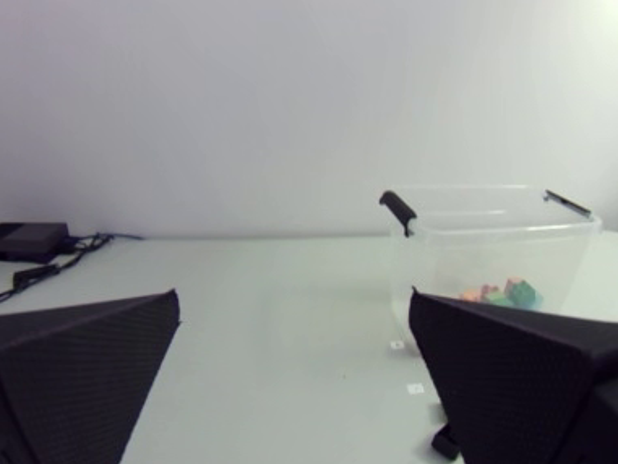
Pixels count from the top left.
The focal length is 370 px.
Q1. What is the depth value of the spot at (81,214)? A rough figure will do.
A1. 0.76 metres

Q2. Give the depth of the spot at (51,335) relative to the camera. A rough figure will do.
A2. 0.05 metres

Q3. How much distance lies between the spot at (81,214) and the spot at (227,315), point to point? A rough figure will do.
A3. 0.51 metres

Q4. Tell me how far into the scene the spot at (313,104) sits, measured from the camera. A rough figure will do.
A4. 0.71 metres

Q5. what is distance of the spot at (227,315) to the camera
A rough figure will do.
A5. 0.53 metres

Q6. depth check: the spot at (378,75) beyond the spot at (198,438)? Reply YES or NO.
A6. YES

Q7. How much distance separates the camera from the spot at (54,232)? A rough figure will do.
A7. 0.68 metres

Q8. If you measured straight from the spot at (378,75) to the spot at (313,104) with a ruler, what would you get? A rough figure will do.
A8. 0.15 metres

